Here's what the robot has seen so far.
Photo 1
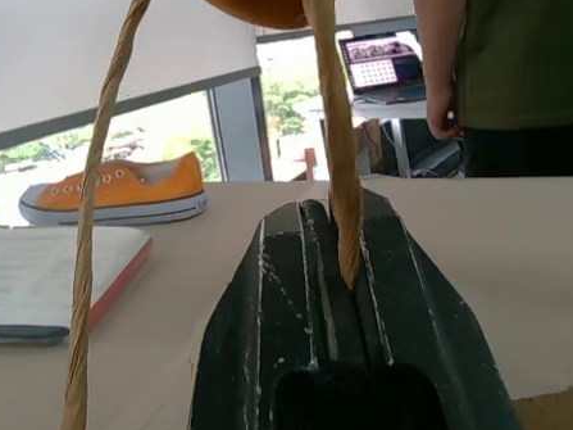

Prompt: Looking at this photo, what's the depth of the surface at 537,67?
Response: 0.879 m.

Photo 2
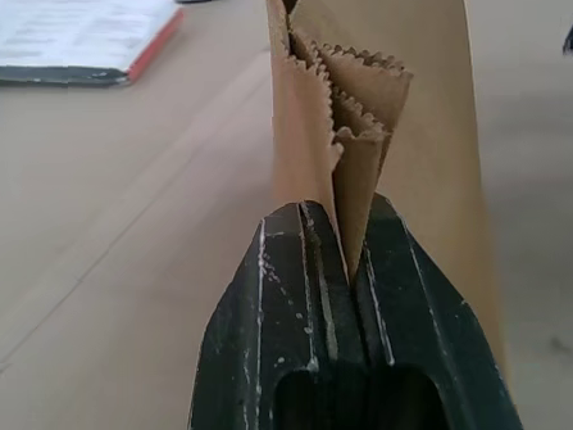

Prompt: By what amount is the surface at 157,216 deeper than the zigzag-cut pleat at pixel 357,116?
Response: 0.206 m.

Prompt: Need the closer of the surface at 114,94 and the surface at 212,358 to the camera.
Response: The surface at 212,358.

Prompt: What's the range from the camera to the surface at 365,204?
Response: 0.069 m.

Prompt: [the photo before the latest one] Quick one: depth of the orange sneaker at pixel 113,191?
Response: 0.630 m.

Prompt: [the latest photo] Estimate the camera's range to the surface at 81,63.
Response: 0.416 m.

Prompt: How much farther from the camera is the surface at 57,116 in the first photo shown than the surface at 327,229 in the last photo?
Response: 0.774 m.

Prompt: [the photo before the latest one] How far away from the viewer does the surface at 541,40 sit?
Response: 0.864 m.

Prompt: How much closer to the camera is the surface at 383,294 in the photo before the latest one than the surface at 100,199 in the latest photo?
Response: 0.228 m.

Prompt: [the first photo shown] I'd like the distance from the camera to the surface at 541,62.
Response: 0.876 m.

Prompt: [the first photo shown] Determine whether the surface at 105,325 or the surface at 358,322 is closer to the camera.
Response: The surface at 358,322.

